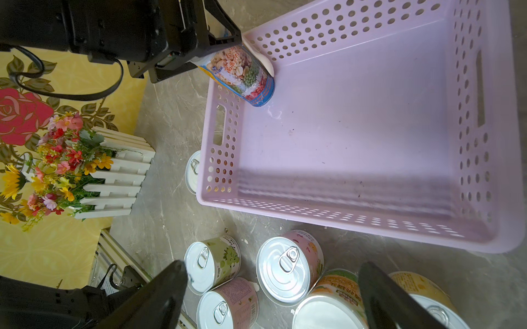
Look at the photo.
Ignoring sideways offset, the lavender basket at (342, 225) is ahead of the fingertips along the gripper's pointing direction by 8.0 centimeters.
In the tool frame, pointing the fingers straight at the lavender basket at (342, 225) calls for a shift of 7.3 centimeters right and 4.7 centimeters down.
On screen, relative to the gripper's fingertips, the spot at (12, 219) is higher.
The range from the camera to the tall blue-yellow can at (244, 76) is 28.8 centimeters.
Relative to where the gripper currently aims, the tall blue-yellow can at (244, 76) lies 3.9 centimeters left and 7.4 centimeters up.
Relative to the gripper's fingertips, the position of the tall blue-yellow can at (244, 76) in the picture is higher.
